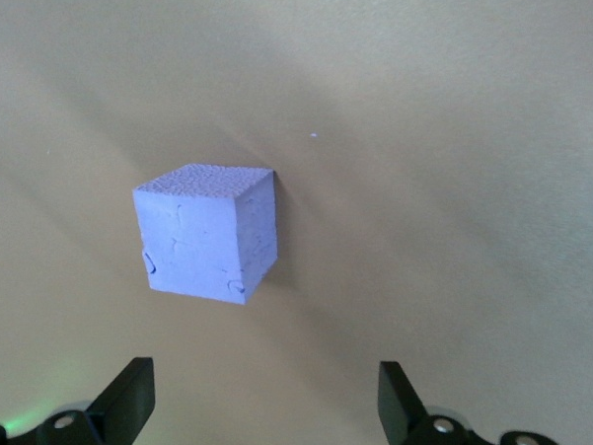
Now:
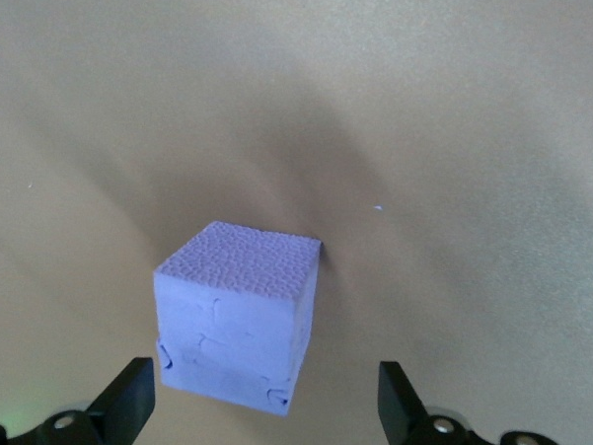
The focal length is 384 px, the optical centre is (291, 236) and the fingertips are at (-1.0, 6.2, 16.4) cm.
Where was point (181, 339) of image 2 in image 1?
[158, 245]
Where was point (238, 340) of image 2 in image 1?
[199, 239]
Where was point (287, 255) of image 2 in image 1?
[241, 177]
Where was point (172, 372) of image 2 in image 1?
[156, 276]
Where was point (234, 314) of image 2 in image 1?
[193, 216]
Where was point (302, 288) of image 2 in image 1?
[245, 195]
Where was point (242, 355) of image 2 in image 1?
[204, 252]
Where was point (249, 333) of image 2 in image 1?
[206, 232]
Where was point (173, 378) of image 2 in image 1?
[158, 281]
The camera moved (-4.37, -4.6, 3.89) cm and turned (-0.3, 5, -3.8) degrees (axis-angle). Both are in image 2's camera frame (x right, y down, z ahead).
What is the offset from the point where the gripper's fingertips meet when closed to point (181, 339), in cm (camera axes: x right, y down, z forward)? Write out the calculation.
In image 1: (158, 245)
Lens distortion: small
Corrected for the turn = (158, 245) rotated by (0.3, -5, 3.8) degrees = (119, 233)
Parallax in y = 233 − 339 = -106 px
Pixels from centre = 233 − 236 = -3 px
Depth = (focal length × move down − pixels from centre × move ahead) / parallax = (384 × (-4.6) − (-3) × 3.89) / (-106) = (-1766.4 − (-11.67)) / (-106) = -1754.73 / (-106) = 16.6 cm
Right of the camera = (x − centre x) × depth / focal length = (181 − 291) × 16.6 / 384 = -4.8 cm
Down from the camera = (y − centre y) × depth / focal length = (339 − 236) × 16.6 / 384 = 4.5 cm
From the fingertips = (right, down, depth) − fingertips = (-4.8, 4.5, 16.6) − (-1.0, 6.2, 16.4) = (-3.8, -1.7, 0.2) cm
Would the fingertips close on that exact spot? maybe
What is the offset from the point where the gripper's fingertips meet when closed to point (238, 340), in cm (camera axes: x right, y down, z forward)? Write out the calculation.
In image 1: (199, 239)
Lens distortion: small
Corrected for the turn = (199, 239) rotated by (0.3, -5, 3.8) degrees = (163, 230)
Parallax in y = 230 − 340 = -110 px
Pixels from centre = 230 − 236 = -6 px
Depth = (focal length × move down − pixels from centre × move ahead) / parallax = (384 × (-4.6) − (-6) × 3.89) / (-110) = (-1766.4 − (-23.34)) / (-110) = -1743.06 / (-110) = 15.8 cm
Right of the camera = (x − centre x) × depth / focal length = (238 − 291) × 15.8 / 384 = -2.2 cm
Down from the camera = (y − centre y) × depth / focal length = (340 − 236) × 15.8 / 384 = 4.3 cm
From the fingertips = (right, down, depth) − fingertips = (-2.2, 4.3, 15.8) − (-1.0, 6.2, 16.4) = (-1.2, -1.9, -0.6) cm
Would the fingertips close on that exact spot? no
